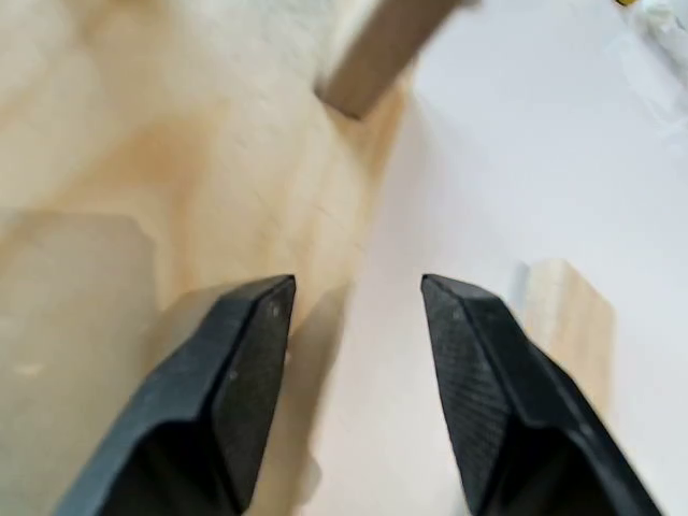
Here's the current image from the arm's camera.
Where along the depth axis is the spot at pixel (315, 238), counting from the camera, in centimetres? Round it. 12 centimetres
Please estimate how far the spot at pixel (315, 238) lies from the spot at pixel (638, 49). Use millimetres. 431 millimetres
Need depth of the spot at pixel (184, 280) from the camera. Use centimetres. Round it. 9 centimetres
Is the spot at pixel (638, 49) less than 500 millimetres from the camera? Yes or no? Yes
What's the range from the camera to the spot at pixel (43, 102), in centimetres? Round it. 9 centimetres
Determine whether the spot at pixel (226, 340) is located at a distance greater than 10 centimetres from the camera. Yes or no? No
